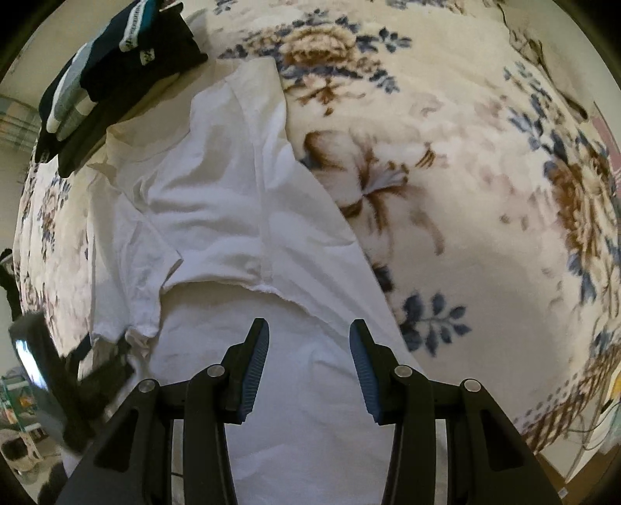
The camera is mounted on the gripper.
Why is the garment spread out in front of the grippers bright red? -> It's white, not red.
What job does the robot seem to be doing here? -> It seems to be folding clothes on a bed.
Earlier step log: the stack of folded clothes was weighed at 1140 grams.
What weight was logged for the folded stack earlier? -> The folded stack was logged at 1140 grams.
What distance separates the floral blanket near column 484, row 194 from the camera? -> 19 centimetres.
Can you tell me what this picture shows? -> Black robot gripper fingers reach over a white garment spread on a cream floral blanket, with a stack of dark folded fabric at the upper left.
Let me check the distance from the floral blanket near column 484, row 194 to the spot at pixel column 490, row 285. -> 10 centimetres.
